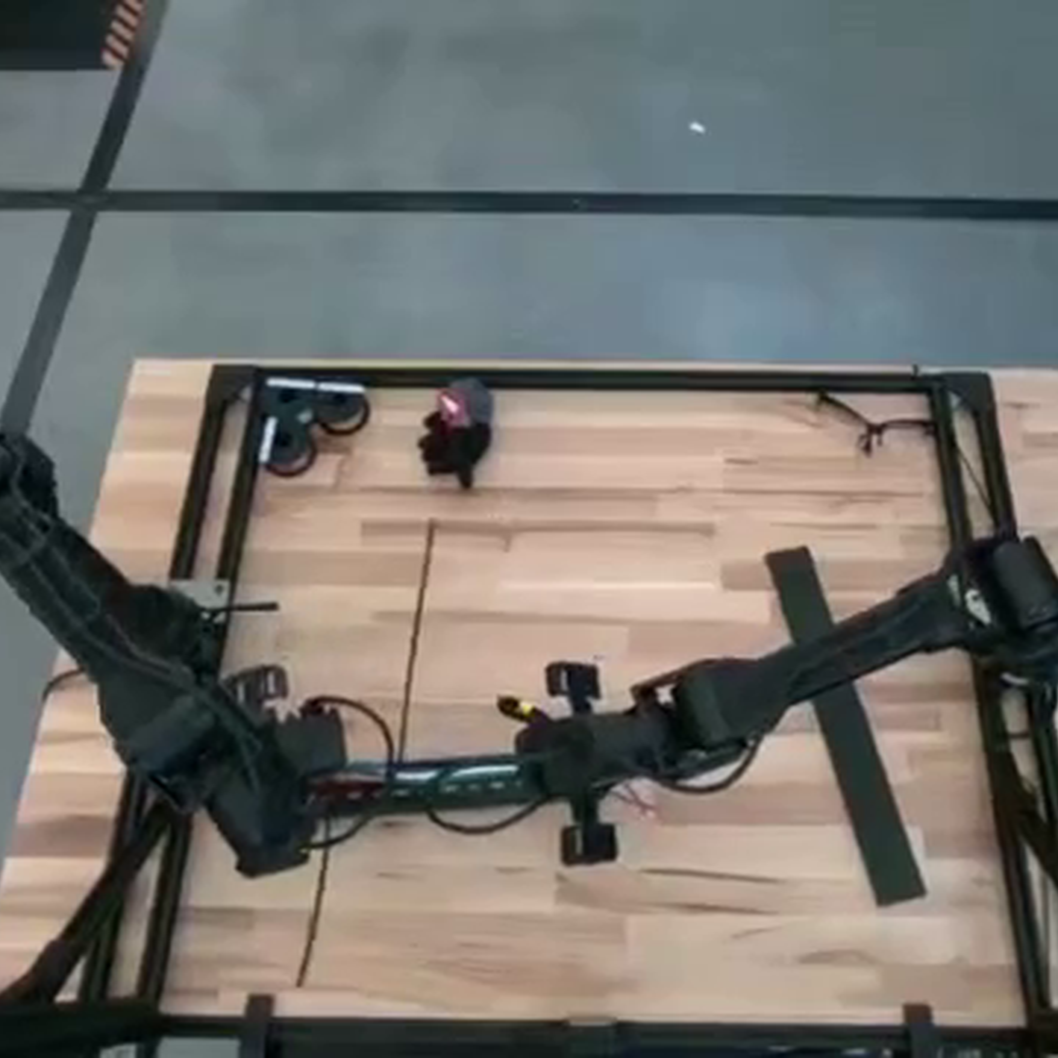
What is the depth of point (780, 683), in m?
0.717
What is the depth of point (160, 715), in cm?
65.5
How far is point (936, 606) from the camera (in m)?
0.672
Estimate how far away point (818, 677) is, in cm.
70.4
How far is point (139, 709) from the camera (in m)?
0.654
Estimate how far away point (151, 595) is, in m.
0.911
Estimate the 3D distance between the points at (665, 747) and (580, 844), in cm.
14.6
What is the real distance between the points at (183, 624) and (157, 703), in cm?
27.3
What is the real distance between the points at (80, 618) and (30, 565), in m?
0.050
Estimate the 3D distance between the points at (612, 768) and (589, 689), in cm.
16.1
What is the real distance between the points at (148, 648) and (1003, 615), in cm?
76.2
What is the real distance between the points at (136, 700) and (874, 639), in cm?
52.9
